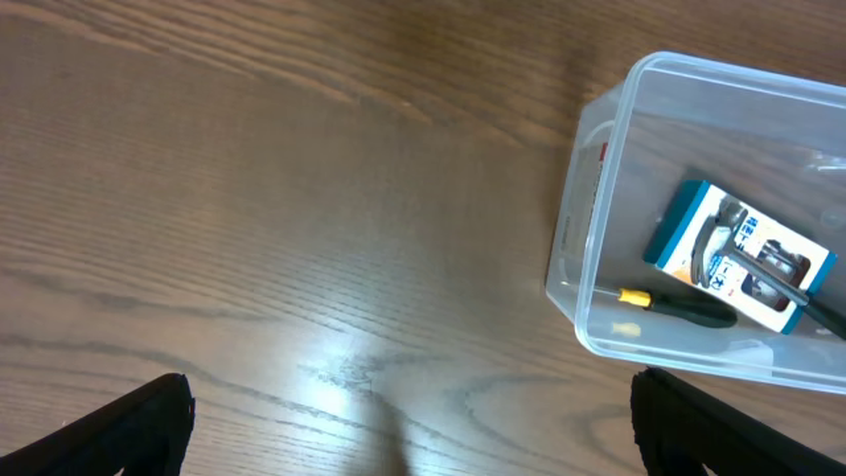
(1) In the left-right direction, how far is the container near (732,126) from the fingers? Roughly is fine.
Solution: Best guess: 25 centimeters to the right.
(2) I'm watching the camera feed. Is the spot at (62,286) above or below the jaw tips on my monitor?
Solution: The spot at (62,286) appears above the jaw tips in the picture.
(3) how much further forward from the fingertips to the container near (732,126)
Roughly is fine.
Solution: Roughly 28 centimeters.
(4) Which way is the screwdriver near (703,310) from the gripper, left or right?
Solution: From what I can see, right.
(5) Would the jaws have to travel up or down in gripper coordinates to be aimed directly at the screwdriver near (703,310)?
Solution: Shift down.
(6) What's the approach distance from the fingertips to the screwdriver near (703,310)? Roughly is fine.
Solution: About 22 centimeters, forward only.
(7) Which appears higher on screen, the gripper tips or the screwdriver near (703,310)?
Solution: In the shot, the screwdriver near (703,310) appears higher than the gripper tips.
